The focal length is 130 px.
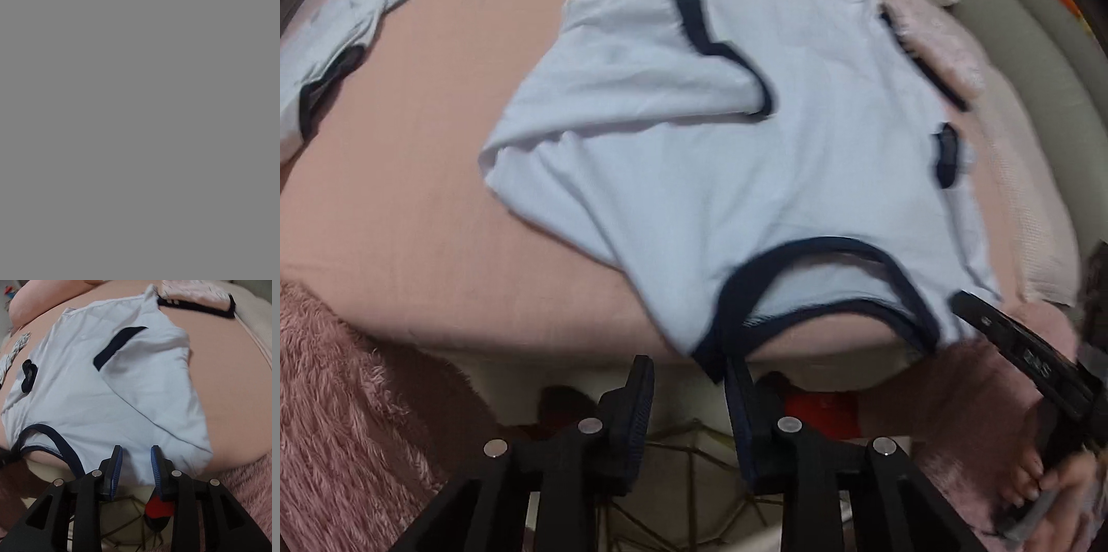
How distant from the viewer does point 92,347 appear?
187 millimetres

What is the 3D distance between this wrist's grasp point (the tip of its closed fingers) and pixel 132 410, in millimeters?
43

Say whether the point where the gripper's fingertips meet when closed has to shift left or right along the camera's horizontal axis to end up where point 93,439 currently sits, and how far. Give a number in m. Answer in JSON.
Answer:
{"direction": "left", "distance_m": 0.045}

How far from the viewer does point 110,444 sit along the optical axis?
0.397ft

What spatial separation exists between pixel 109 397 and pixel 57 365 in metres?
0.136

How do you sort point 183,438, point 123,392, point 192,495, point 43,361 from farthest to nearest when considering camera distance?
point 43,361
point 123,392
point 183,438
point 192,495

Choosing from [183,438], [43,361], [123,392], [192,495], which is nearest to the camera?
[192,495]

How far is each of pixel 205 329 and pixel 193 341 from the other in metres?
0.071

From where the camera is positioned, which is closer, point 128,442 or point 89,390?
point 128,442

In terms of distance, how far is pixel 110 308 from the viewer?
28.2 centimetres

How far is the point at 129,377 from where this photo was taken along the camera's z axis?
0.467 feet

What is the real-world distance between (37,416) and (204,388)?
0.241m

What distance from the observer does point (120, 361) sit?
140mm

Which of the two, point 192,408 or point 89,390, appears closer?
point 192,408

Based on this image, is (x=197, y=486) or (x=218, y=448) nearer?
(x=197, y=486)

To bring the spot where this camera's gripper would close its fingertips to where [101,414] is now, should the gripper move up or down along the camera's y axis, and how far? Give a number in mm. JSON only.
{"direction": "up", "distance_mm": 39}

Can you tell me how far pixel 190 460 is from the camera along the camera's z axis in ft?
0.347

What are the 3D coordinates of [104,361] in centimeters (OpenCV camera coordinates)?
(-3.9, -6.6, 14.4)

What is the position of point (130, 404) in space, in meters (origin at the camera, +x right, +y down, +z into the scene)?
(-0.006, -0.012, 0.134)

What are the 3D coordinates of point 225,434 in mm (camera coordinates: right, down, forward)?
(106, 22, 123)

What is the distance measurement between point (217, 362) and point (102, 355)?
0.175 meters

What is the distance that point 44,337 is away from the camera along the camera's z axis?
28.6cm

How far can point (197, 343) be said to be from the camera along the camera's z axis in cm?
18.3

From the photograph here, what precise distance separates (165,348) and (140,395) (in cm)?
7.4

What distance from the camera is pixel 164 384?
133 millimetres

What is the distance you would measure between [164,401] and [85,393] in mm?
97

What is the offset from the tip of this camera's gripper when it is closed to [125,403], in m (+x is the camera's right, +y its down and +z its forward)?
(-0.012, -0.051, 0.009)
